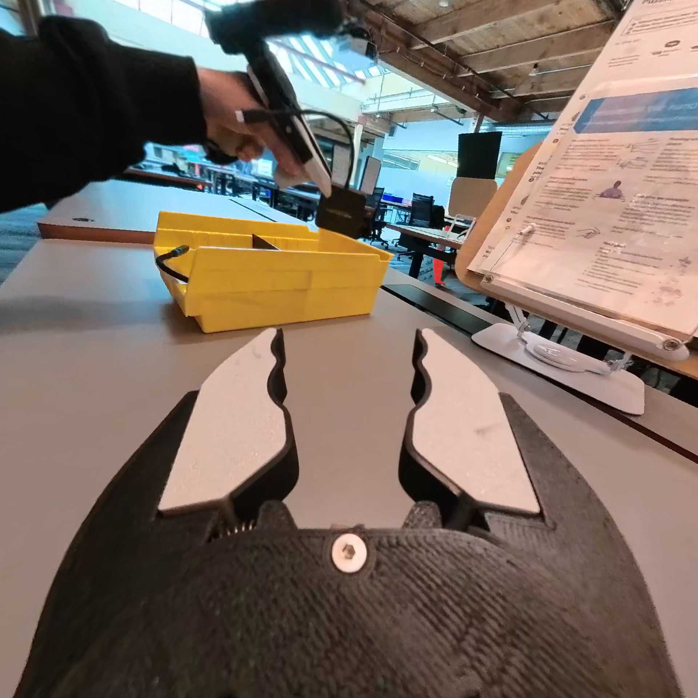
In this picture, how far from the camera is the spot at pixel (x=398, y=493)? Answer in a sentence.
From the viewpoint of this photo, the spot at pixel (x=398, y=493) is 0.205m away.
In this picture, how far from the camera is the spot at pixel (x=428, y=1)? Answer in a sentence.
From the viewpoint of this photo, the spot at pixel (x=428, y=1) is 4.193m away.
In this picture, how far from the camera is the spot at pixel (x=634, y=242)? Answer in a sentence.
From the viewpoint of this photo, the spot at pixel (x=634, y=242) is 0.326m away.
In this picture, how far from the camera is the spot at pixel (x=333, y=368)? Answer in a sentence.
From the viewpoint of this photo, the spot at pixel (x=333, y=368) is 0.331m away.
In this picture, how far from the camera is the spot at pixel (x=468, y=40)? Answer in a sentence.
From the viewpoint of this photo, the spot at pixel (x=468, y=40) is 4.897m away.
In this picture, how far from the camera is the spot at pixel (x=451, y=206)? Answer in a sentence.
From the viewpoint of this photo, the spot at pixel (x=451, y=206) is 1.985m away.
